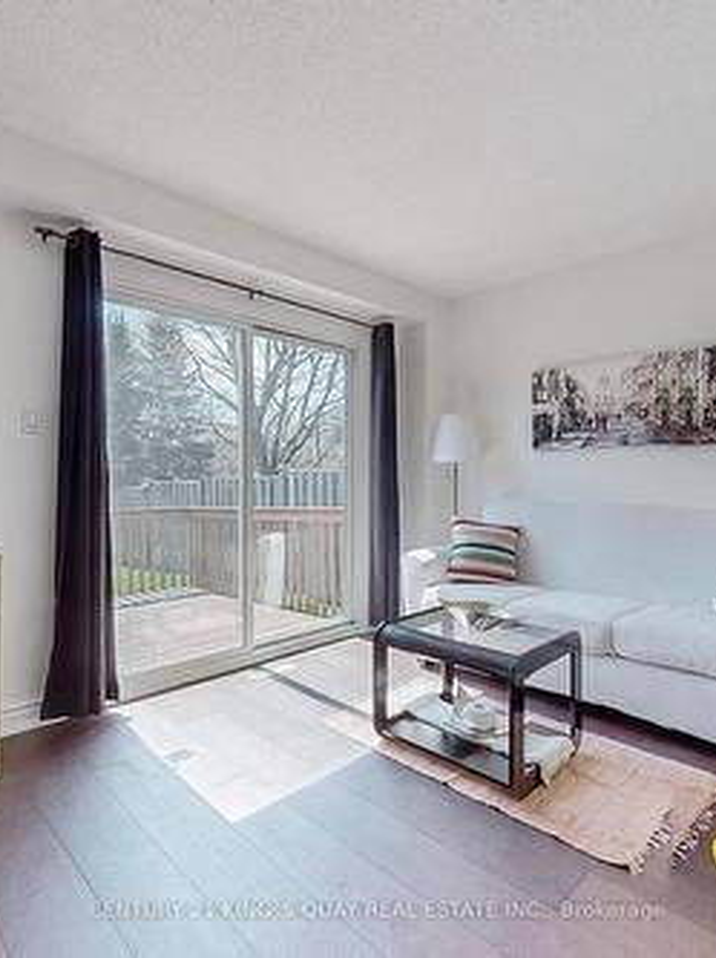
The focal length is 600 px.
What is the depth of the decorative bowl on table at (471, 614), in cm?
248.8
